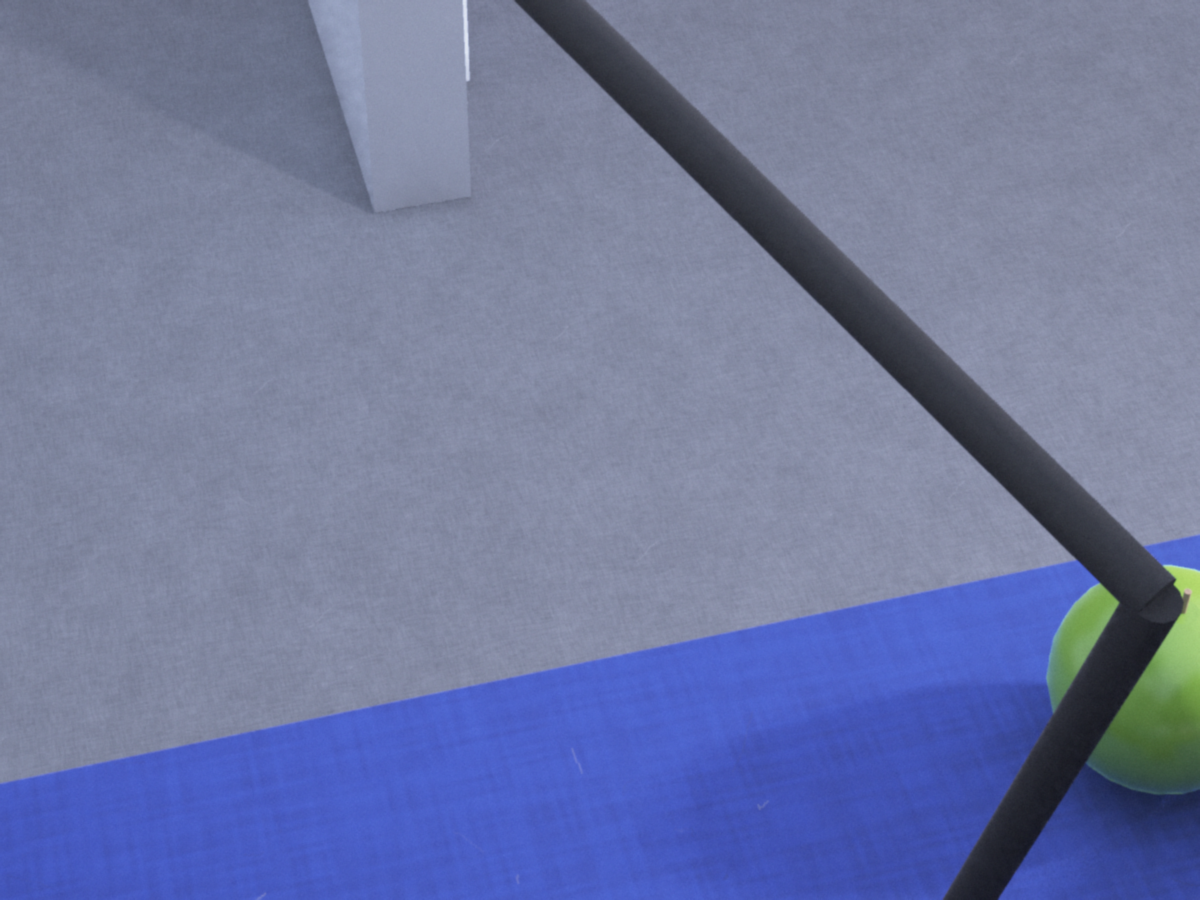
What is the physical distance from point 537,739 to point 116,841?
149mm

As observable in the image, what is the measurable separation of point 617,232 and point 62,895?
5.481 feet

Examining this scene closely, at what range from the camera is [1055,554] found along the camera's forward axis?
2.148 metres

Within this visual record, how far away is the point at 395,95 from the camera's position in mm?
2351

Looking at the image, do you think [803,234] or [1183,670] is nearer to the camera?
[803,234]

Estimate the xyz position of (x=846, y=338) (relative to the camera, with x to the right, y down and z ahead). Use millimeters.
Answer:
(234, -106, 2334)

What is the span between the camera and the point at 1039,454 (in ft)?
1.705

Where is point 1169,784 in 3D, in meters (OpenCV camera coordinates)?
(0.190, 0.112, 0.819)

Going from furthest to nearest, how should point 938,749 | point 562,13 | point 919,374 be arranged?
point 938,749
point 562,13
point 919,374

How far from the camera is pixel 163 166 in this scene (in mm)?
2502

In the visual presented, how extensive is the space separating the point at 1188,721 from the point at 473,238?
1685 mm

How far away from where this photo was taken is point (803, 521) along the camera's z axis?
2.173 meters

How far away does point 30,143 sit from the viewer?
2526 millimetres

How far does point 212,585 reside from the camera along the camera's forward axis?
2.117 m

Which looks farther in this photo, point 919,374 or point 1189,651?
point 1189,651

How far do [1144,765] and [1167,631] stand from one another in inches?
12.31

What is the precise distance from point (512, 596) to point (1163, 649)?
1334 mm

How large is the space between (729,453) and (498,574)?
0.827 ft

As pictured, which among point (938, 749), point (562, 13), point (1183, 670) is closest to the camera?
point (562, 13)

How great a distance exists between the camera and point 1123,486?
2.204 m

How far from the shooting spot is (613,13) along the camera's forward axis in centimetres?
268.6

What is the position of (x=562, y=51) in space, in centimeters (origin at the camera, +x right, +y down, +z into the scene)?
(-4.0, -42.8, 263.8)
